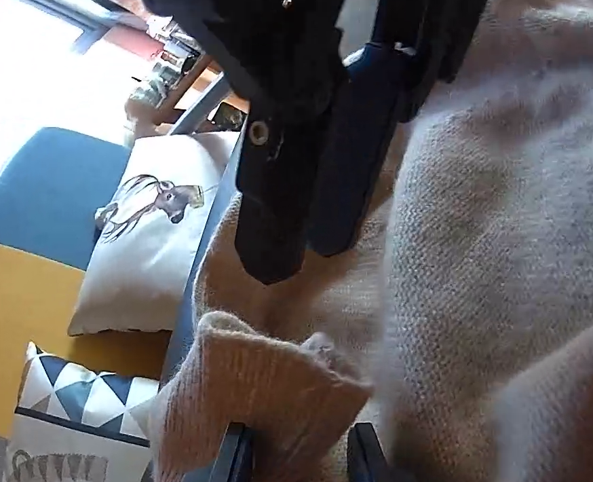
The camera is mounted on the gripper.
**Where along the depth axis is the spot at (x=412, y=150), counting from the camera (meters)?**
0.166 m

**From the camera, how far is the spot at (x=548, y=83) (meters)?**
0.134 m

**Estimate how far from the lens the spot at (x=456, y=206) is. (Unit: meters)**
0.138 m

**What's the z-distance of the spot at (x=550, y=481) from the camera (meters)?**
0.065 m

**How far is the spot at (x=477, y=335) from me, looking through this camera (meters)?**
0.111 m

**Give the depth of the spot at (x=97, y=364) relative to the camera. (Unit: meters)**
0.684 m

